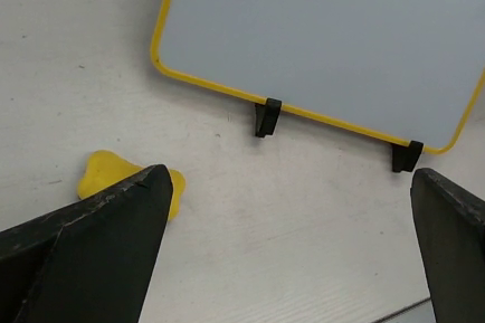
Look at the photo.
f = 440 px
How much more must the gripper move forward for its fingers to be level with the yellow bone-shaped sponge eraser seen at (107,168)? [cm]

About 9.7 centimeters, forward only.

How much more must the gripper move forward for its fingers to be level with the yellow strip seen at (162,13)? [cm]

About 20.6 centimeters, forward only.

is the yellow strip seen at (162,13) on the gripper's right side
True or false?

False.

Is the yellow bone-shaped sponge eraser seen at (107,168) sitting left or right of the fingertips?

I'd say left.

